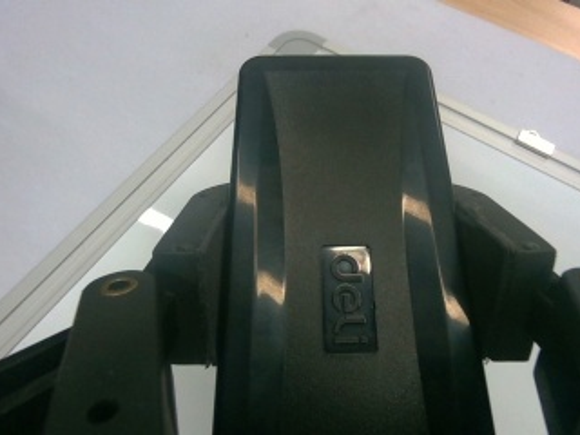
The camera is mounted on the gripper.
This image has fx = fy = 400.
* **measured depth of point (408, 194):** 7.5 cm.
* **the black whiteboard eraser located at (336, 263) distance from lens:** 7.1 cm.
* **straight-line distance point (84, 124) to the black whiteboard eraser located at (336, 263):** 18.8 cm.
